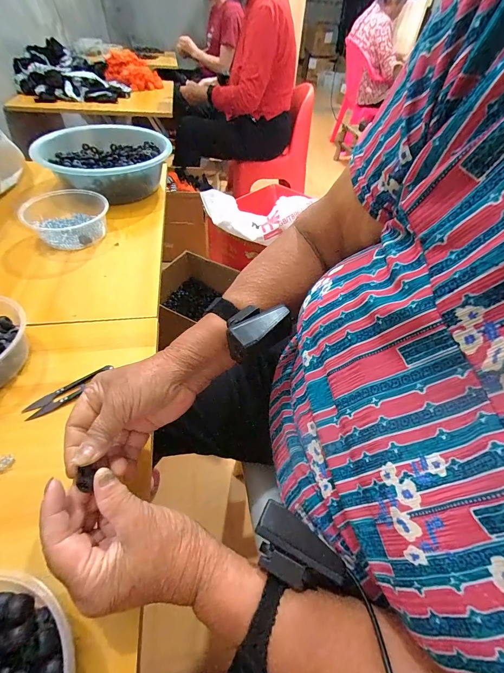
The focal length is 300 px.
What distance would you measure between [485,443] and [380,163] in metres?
0.18

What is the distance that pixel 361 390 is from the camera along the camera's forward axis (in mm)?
193

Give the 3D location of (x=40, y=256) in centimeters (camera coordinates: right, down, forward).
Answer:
(-36.9, -14.0, 52.5)

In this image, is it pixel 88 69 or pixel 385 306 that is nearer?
pixel 385 306

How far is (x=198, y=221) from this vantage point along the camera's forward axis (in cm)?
123.4

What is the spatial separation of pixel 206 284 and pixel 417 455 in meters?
0.93

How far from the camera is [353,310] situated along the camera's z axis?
0.667 feet

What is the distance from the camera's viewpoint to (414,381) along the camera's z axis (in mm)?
173

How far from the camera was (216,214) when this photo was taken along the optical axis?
33.88 inches

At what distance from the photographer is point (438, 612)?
0.476ft

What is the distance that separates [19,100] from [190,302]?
37.96 inches

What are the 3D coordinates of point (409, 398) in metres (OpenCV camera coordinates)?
(0.092, 0.036, 0.174)

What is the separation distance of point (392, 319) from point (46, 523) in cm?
27.0

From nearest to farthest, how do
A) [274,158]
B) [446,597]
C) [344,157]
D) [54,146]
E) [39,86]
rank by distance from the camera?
[446,597] → [54,146] → [39,86] → [274,158] → [344,157]

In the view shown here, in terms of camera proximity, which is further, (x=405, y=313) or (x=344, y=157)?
(x=344, y=157)

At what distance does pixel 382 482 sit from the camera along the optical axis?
17.4 cm

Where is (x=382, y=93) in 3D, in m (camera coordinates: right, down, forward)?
(0.936, -1.738, 2.146)

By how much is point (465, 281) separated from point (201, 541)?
25.0cm

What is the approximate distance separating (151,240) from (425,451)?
1.912 feet

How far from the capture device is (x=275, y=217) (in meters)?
0.79

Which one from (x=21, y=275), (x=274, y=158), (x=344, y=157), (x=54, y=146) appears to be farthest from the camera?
(x=344, y=157)

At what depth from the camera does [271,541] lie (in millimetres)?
226

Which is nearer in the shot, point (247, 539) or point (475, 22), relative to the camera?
point (475, 22)
